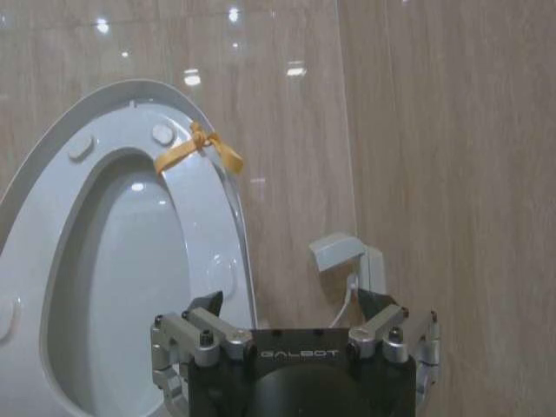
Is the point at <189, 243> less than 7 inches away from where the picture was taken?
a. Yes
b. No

b.

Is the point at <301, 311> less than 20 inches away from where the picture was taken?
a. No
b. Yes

a.

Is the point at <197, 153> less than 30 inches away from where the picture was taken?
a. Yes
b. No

a.

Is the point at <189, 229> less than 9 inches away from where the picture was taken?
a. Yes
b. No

b.

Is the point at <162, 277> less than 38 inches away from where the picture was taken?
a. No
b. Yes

b.

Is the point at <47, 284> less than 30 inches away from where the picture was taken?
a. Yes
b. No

a.

